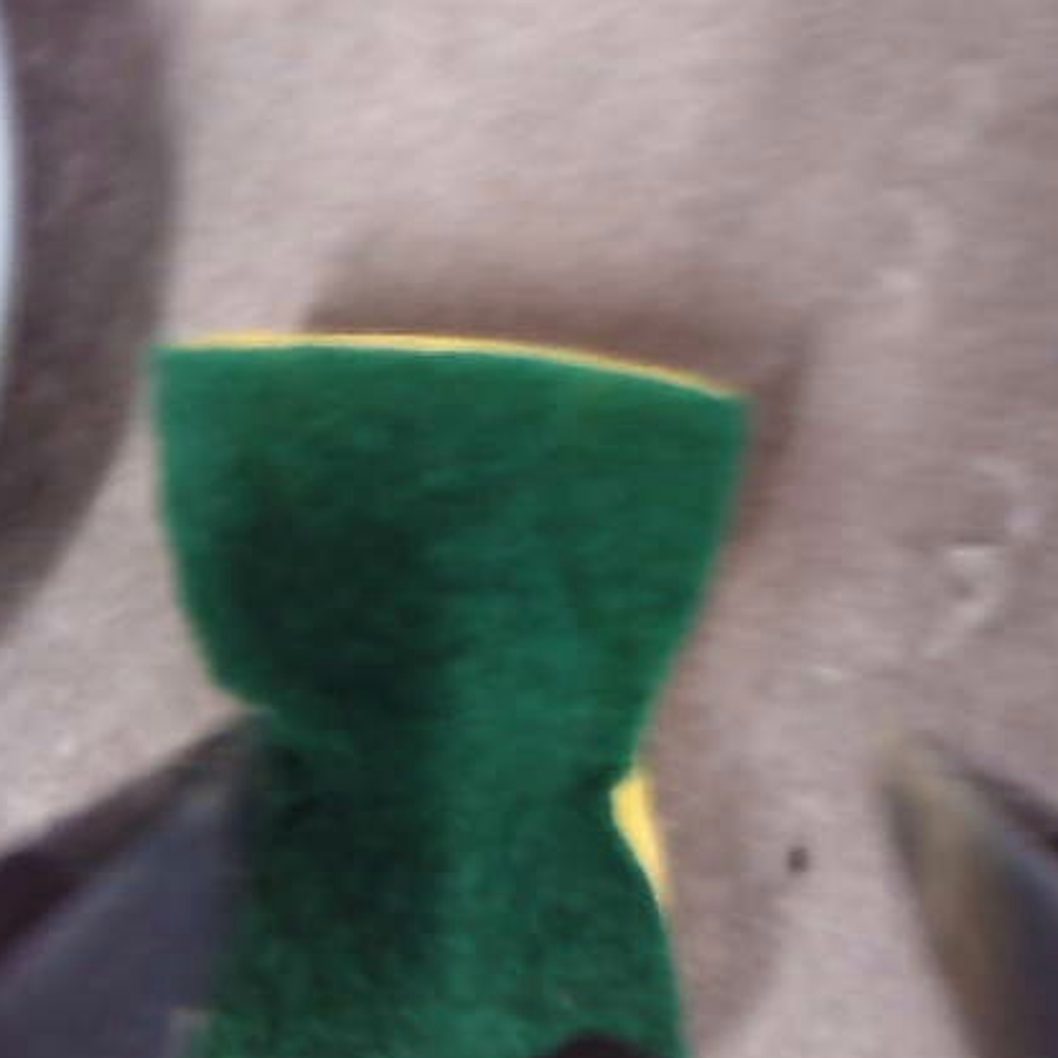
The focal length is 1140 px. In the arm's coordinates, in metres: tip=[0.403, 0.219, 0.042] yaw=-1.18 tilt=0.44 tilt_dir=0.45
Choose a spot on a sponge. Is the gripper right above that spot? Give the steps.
Sponge: pixel (443, 606)
Spot straight below the gripper: (576, 744)
Error right in the image: about -0.014 m
Error up in the image: about 0.016 m
Image right, in the arm's axes = (cos(yaw), sin(yaw)) = (cos(-1.18), sin(-1.18)) = (0.381, -0.925)
Image up, in the arm's axes = (-sin(yaw), cos(yaw)) = (0.925, 0.381)
Move = error right * image right + error up * image up = -0.014 * (0.381, -0.925) + 0.016 * (0.925, 0.381) = (0.009, 0.019) m
Goal = tip + move = (0.403, 0.219) + (0.009, 0.019) = (0.412, 0.238) m
Distance to move = sqrt(0.009^2 + 0.019^2) = 0.021 m
Lined up (within 0.02 m)? 0.021 >= 0.02, so no
